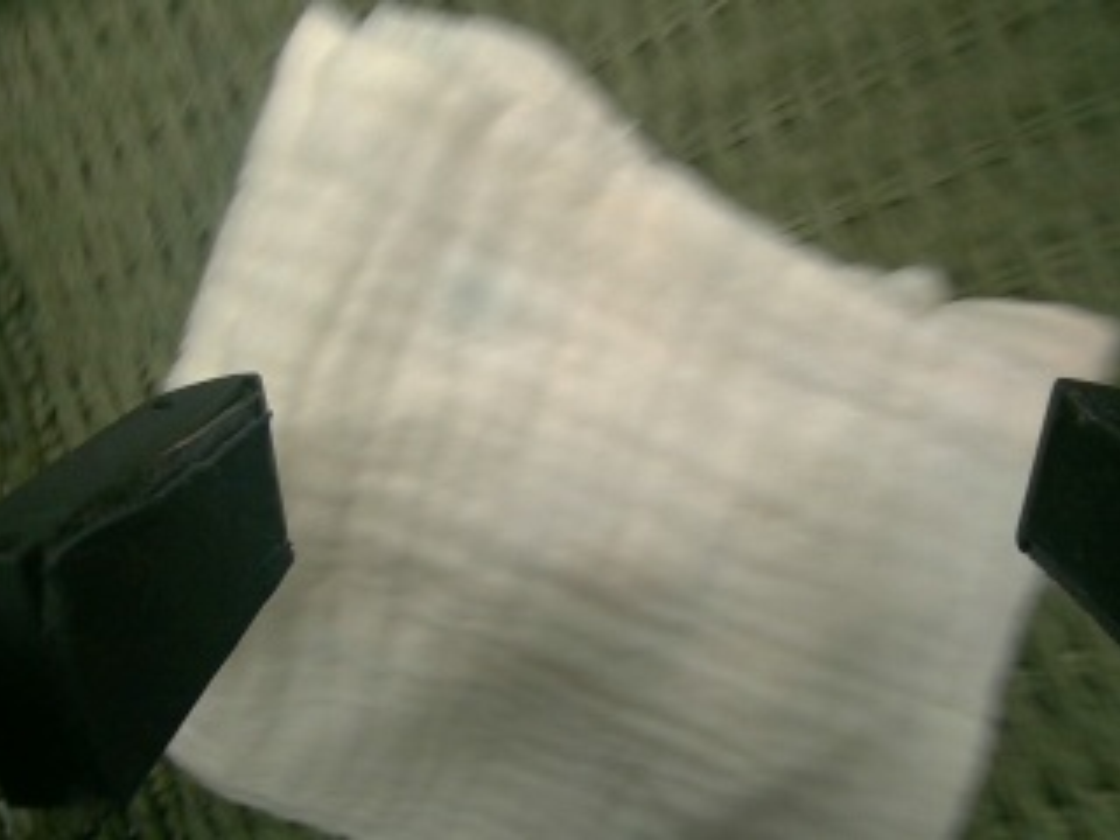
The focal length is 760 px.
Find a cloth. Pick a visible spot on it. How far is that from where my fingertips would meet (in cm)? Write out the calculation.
Where the fingertips would meet: at (669, 433), depth ≈ 11.2 cm
Cloth: at (614, 474), depth ≈ 15.8 cm
Ahead = object depth - fingertip depth = 15.8 - 11.2 = 4.6 cm
Right of the fingertips ≈ -0.7 cm
Down from the fingertips ≈ 0.9 cm
Total distance = √(ahead² + right² + down²) = √(4.6² + (-0.7)² + 0.9²) = 4.7 cm
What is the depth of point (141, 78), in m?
0.17
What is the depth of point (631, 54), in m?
0.16
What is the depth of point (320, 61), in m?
0.17
